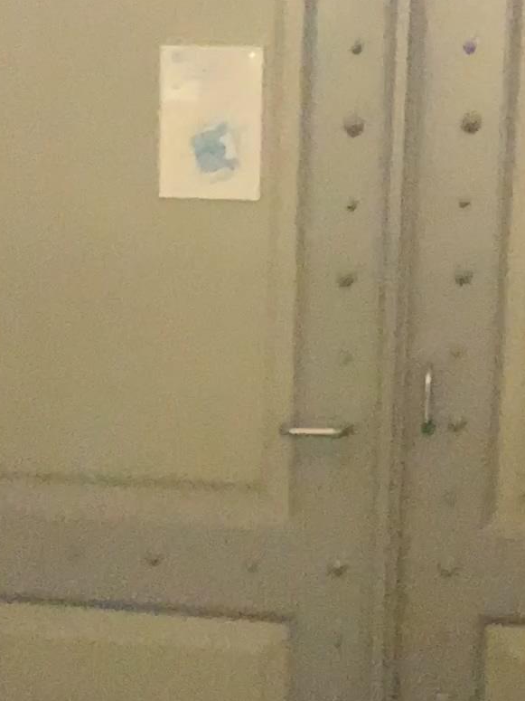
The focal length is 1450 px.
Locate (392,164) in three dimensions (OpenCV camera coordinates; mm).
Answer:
(261, -371, 2928)

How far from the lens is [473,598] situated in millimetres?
3014

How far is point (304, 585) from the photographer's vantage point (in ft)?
9.95

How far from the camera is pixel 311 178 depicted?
2944 millimetres

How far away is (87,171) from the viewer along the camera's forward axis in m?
3.03

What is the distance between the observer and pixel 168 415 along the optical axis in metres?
3.05

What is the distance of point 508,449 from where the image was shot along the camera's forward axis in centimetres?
298

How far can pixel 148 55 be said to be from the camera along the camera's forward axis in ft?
9.78

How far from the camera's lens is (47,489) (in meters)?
3.11

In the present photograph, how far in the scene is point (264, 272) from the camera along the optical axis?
2.98 meters
